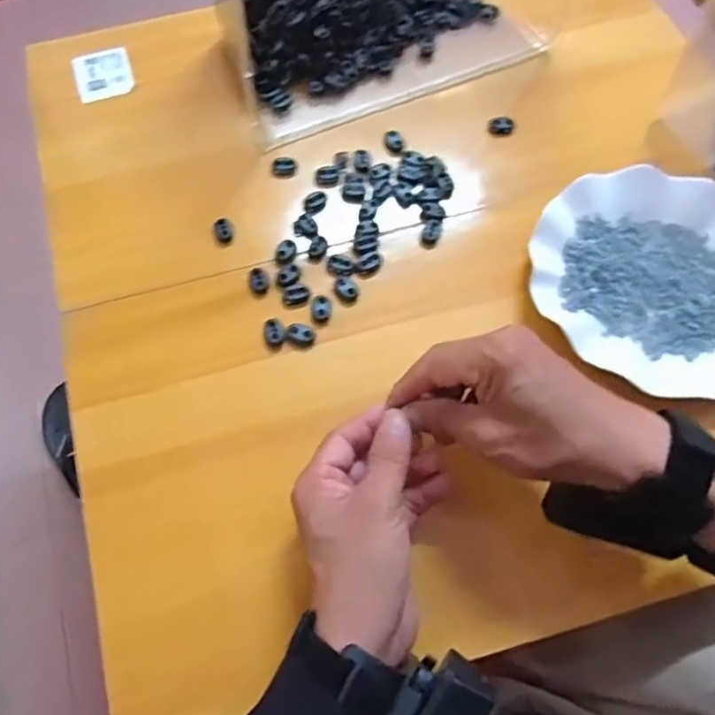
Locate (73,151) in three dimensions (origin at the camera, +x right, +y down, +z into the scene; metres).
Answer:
(-0.239, -0.173, 0.473)

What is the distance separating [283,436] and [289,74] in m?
0.313

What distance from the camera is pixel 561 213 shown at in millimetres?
489

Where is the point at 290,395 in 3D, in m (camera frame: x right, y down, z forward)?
(-0.053, 0.028, 0.456)

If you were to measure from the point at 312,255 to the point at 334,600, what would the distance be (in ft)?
0.843

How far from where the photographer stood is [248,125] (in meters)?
0.499

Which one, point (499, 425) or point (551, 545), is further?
point (551, 545)

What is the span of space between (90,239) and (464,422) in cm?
30.9

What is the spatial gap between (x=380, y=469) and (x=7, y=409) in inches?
31.25

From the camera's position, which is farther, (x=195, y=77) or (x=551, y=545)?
(x=195, y=77)

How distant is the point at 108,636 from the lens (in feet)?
1.173

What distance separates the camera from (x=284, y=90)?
1.693 ft

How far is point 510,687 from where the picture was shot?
0.459 metres

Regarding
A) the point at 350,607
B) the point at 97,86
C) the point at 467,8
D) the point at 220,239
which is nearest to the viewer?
the point at 350,607

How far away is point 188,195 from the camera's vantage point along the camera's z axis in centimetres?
48.0

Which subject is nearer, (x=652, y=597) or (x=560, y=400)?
(x=560, y=400)

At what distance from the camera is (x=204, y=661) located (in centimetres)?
38.6

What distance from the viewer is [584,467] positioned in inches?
12.95

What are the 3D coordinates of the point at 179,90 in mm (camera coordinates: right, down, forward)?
(-155, -232, 499)

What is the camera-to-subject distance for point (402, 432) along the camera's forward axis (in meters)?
0.359

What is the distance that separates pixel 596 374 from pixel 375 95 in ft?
1.009

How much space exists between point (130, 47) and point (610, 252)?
460 millimetres

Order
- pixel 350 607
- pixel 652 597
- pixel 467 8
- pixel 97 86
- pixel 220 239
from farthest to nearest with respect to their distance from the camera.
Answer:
pixel 467 8 → pixel 97 86 → pixel 220 239 → pixel 652 597 → pixel 350 607
